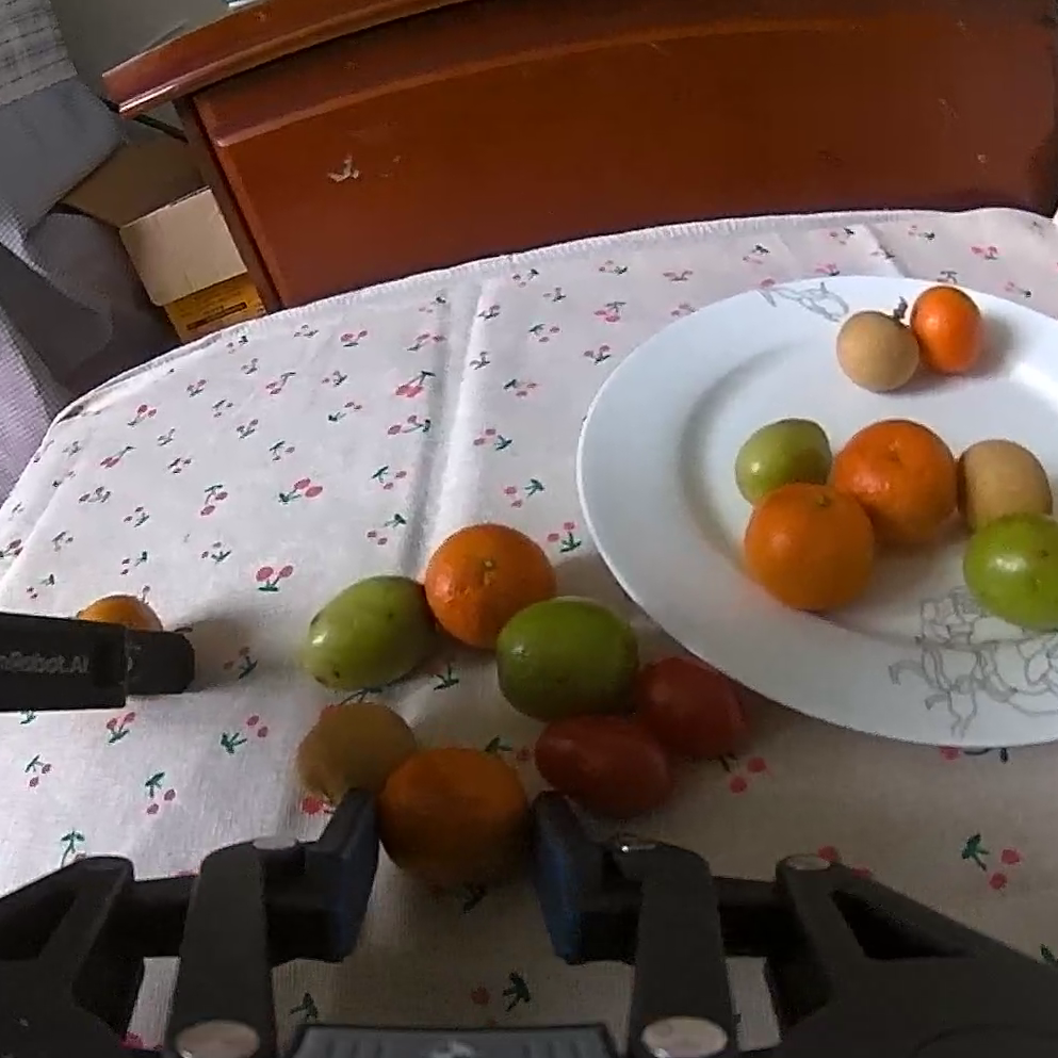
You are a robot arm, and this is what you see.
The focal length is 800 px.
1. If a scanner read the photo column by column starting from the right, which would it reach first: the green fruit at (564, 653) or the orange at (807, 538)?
the orange
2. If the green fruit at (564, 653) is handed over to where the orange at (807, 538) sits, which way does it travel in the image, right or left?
right
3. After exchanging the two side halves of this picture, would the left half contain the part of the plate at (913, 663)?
yes
